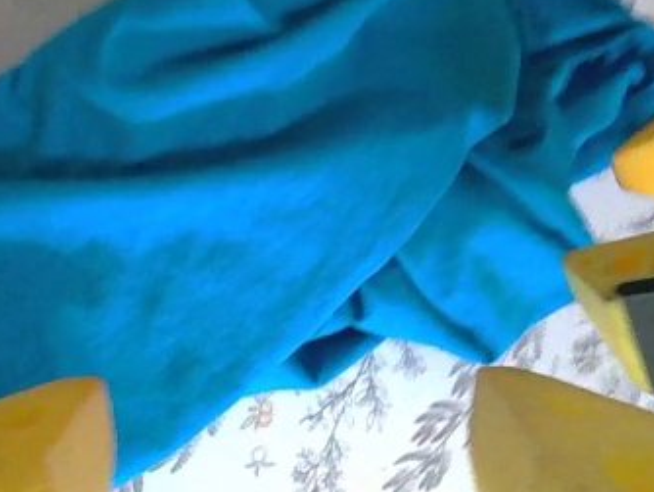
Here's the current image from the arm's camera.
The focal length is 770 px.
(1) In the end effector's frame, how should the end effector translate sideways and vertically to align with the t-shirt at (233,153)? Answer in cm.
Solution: 1.5 cm to the left, then 3.1 cm down
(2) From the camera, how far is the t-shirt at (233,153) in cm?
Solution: 22.3 cm
